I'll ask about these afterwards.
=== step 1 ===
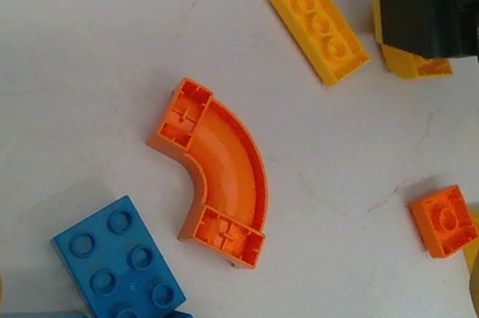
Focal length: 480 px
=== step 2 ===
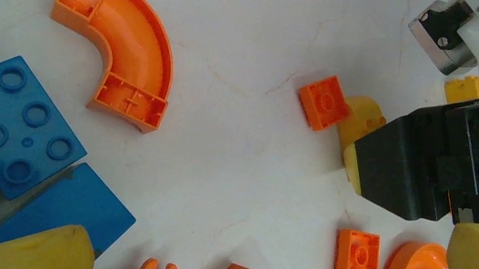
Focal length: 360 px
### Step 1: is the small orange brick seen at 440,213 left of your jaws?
nope

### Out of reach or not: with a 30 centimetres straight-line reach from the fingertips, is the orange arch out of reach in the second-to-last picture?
nope

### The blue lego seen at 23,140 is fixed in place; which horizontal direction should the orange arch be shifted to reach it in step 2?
left

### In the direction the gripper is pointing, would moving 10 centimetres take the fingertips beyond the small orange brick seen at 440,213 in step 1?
nope

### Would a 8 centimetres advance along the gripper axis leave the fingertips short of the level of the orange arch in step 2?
yep

